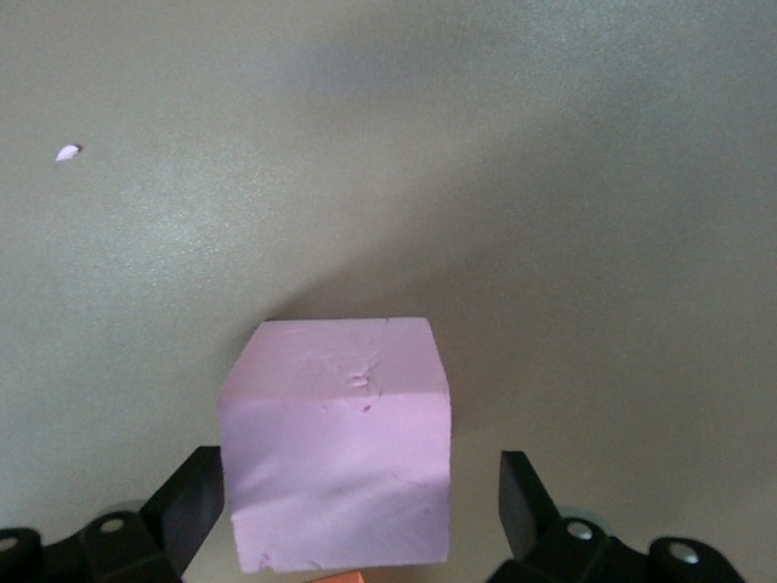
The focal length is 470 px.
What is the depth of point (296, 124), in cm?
16.1
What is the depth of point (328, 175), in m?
0.167
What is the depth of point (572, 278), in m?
0.183
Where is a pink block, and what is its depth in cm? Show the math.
Location: (335, 406)
Endpoints: (222, 449), (449, 438)
Apparent span = √((449 − 222)² + (449 − 438)²) = 227 px
Physical span ≈ 6.3 cm
Depth = focal length × physical span / apparent span = 470 × 6.3 / 227 = 13.0 cm
